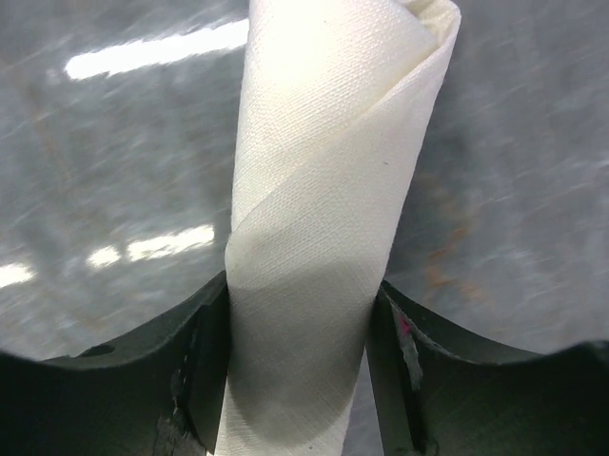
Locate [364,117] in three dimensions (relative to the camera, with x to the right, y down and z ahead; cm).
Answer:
(1.7, -3.0, 10.1)

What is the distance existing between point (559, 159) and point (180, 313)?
0.146m

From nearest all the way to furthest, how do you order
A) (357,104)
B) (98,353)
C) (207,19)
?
(98,353)
(357,104)
(207,19)

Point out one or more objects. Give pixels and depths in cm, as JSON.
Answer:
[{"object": "table", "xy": [143, 52], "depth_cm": 12.7}]

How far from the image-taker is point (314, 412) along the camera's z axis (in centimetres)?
12.3

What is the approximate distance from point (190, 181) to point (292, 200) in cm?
5.4

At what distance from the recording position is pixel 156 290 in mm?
153

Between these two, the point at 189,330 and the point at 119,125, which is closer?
the point at 189,330

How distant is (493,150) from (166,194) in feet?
0.410

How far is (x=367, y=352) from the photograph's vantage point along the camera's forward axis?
13.4 centimetres

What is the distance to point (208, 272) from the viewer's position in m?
0.151

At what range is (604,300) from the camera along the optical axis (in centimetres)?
16.0

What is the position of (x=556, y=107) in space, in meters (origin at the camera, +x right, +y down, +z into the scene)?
(0.094, -0.045, 0.136)

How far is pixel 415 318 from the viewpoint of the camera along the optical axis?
0.311 feet

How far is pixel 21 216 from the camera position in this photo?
142mm

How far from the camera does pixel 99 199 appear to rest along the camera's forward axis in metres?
0.141

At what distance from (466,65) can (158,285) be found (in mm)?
144

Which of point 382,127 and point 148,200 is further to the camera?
point 148,200
